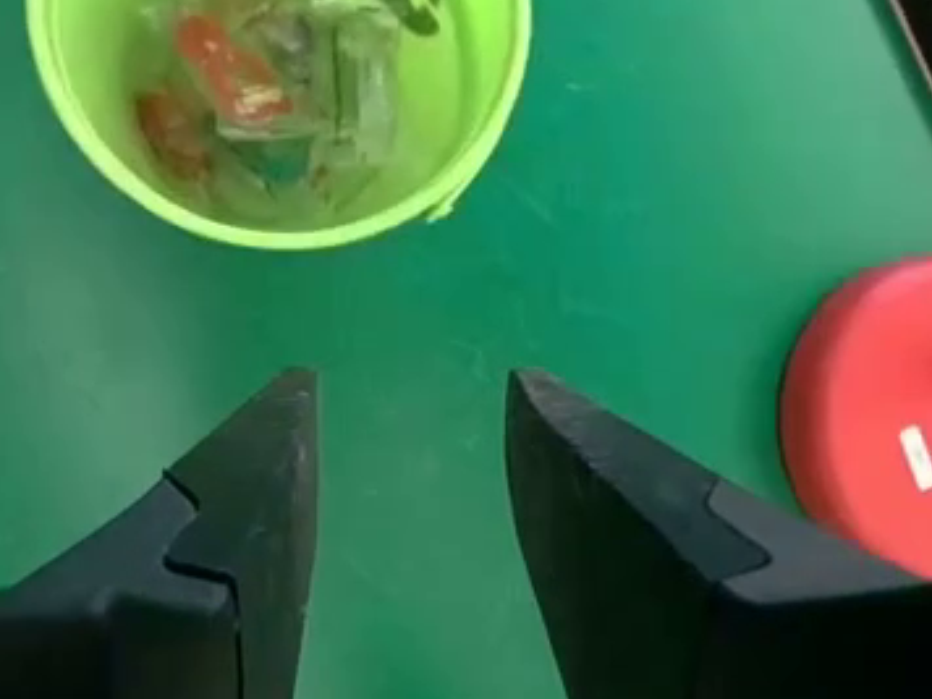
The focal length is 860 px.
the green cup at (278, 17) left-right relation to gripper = Left
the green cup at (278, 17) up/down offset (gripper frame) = Up by 3 centimeters
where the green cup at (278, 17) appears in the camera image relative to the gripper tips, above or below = Above
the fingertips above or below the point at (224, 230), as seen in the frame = Below
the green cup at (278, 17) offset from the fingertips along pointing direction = 24 centimeters
